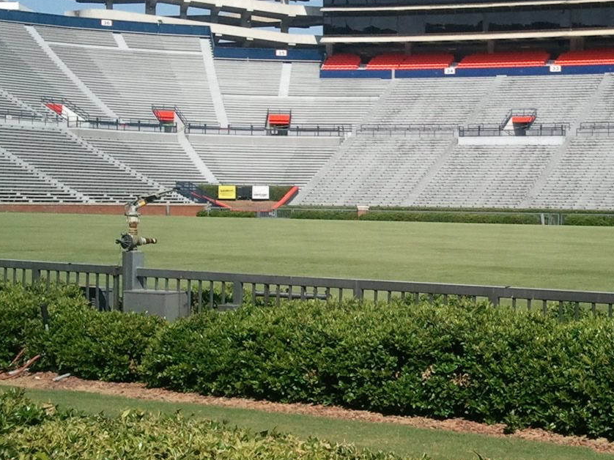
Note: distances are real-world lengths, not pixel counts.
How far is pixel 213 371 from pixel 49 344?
7.61 ft

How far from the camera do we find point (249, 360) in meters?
11.1

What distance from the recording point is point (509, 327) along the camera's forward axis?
9.92 meters

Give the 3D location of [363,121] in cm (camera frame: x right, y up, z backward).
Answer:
(396, 763, -7475)

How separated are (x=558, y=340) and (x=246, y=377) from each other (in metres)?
3.30

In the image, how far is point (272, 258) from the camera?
2742cm

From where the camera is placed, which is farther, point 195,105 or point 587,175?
point 195,105

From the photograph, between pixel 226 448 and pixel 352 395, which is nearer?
pixel 226 448

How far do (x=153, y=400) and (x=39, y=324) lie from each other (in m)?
2.22

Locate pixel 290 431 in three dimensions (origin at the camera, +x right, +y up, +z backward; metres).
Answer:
(-0.14, -1.80, -9.54)

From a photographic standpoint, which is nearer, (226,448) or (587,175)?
(226,448)

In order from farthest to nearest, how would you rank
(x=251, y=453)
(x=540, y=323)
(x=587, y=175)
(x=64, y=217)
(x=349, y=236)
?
(x=587, y=175) → (x=64, y=217) → (x=349, y=236) → (x=540, y=323) → (x=251, y=453)

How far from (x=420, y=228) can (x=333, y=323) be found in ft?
114

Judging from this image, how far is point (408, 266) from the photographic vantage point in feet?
82.6

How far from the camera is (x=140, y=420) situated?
23.6 ft

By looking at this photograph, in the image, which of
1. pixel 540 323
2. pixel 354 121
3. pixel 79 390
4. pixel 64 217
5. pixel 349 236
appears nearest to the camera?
pixel 540 323

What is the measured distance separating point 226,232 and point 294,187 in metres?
28.2

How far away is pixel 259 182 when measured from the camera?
7057 centimetres

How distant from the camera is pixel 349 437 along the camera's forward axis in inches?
374

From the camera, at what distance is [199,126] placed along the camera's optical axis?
3001 inches

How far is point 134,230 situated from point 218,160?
58527 millimetres

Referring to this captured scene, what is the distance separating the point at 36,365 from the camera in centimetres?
1277

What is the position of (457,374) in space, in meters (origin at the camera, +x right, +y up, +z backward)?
(1.44, -1.39, -10.12)
